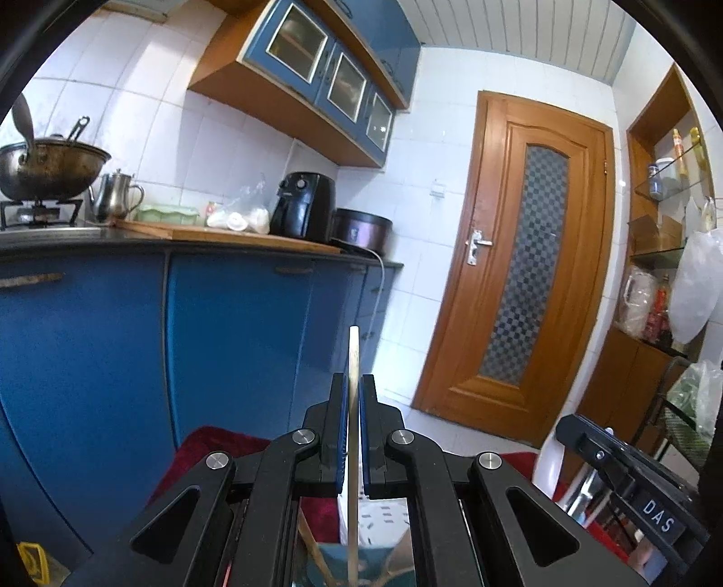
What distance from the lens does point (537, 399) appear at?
4.051 ft

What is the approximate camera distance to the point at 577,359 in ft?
3.675

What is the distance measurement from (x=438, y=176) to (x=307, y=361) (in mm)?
1180

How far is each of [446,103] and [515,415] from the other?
1.846m

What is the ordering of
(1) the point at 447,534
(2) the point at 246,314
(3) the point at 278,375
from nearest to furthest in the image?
(1) the point at 447,534, (2) the point at 246,314, (3) the point at 278,375

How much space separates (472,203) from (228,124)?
3.931 feet

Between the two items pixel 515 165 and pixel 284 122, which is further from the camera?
pixel 515 165

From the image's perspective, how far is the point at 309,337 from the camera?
0.922 metres

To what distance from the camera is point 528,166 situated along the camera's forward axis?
111.5 cm

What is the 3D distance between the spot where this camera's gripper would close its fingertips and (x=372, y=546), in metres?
0.212

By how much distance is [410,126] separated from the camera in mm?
1386

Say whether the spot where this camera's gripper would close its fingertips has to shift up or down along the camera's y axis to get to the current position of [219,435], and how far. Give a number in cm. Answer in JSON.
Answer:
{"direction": "down", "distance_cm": 13.7}

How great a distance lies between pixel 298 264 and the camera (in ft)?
2.464

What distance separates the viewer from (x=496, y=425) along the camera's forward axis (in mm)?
1329

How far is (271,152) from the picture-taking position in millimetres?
1109

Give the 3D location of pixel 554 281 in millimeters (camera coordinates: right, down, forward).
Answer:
(1007, -141, 1153)

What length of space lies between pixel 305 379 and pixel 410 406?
2.736 feet

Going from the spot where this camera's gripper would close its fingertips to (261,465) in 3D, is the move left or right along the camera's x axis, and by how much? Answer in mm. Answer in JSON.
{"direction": "left", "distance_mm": 26}

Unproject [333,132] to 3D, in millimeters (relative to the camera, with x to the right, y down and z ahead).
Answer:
(-101, -781, 1051)

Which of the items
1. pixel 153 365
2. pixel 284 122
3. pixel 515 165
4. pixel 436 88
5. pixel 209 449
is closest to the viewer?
pixel 209 449

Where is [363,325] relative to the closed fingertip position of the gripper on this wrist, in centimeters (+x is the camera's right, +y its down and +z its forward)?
(3.2, 4.0, 116.7)

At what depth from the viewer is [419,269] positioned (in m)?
1.479

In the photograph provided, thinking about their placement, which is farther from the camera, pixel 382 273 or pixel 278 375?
pixel 382 273

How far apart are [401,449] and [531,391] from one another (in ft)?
5.095

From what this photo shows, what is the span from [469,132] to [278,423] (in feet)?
5.580

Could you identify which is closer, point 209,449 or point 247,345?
point 209,449

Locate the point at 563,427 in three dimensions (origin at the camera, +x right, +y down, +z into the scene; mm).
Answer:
(128, 73, 126)
